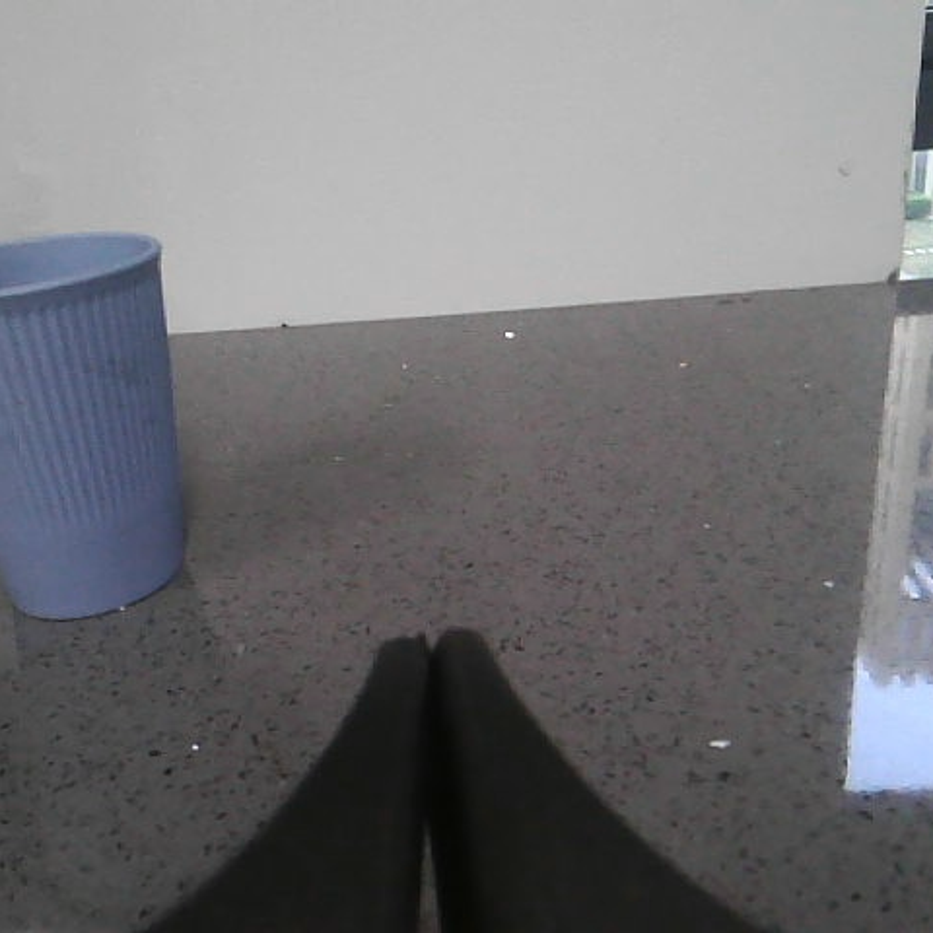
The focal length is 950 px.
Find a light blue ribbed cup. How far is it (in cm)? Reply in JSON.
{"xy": [45, 416], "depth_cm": 26.3}
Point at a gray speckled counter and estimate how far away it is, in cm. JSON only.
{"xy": [626, 547], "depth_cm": 30.8}
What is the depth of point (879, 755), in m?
0.216
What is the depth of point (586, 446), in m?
0.386
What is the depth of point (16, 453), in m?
0.266
